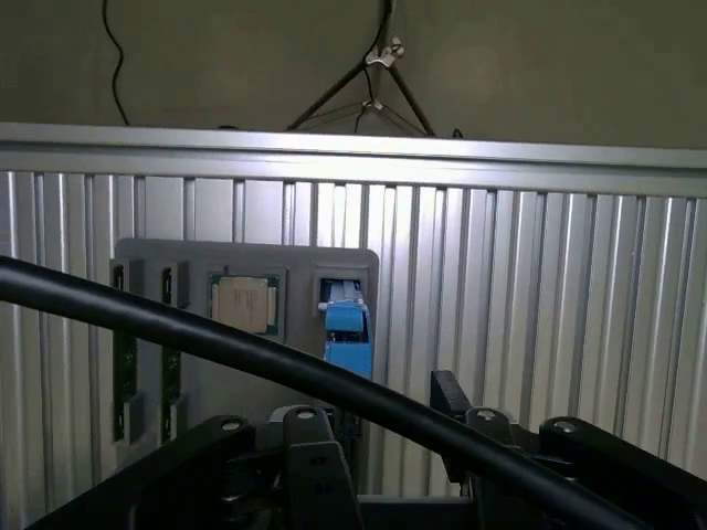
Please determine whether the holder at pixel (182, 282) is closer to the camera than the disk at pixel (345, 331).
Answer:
No.
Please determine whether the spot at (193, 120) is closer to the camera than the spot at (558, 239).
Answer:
No.
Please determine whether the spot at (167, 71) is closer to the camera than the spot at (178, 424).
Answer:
No.
